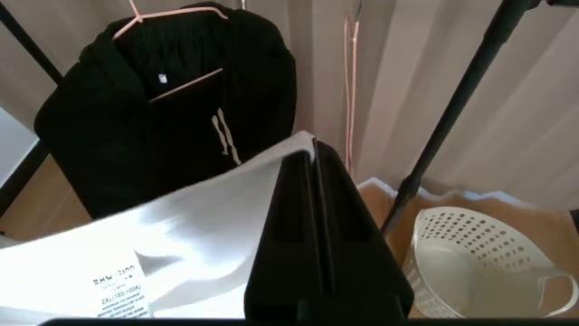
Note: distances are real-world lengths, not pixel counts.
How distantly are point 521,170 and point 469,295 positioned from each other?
549mm

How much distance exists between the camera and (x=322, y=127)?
117.2 centimetres

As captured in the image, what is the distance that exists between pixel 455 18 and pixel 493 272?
95.6 centimetres

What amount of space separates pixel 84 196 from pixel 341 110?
2.859ft

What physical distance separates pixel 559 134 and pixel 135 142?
129.1 cm

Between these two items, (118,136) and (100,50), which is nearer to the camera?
(100,50)

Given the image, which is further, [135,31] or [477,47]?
[477,47]

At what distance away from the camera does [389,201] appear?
1.447m

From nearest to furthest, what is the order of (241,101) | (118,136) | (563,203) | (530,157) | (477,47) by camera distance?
(118,136) → (241,101) → (477,47) → (530,157) → (563,203)

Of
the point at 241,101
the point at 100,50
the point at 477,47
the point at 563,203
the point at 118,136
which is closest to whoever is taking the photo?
the point at 100,50

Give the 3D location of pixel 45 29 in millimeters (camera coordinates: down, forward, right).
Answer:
(-471, 1029, -843)

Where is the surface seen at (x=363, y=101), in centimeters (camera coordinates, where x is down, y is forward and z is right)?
(-21.8, 103.8, 26.7)

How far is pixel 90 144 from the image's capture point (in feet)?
1.623

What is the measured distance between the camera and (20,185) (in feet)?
5.028

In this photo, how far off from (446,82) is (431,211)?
0.469m

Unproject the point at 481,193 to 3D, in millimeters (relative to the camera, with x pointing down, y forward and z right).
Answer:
(138, 1397, 925)

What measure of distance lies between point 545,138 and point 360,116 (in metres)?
0.644

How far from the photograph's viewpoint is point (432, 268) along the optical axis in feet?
4.080

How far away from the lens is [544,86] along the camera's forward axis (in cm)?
86.4

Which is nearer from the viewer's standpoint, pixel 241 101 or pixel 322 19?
pixel 241 101

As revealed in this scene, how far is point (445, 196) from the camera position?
1450 mm

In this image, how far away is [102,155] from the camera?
20.33 inches

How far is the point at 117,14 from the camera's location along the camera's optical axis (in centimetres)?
92.0
